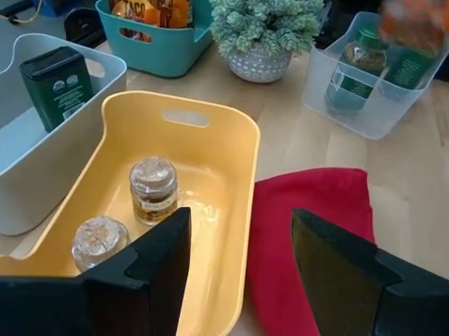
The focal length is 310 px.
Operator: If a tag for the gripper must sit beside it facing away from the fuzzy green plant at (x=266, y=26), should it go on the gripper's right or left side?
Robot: left
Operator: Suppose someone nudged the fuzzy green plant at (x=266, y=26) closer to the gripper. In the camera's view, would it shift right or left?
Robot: left
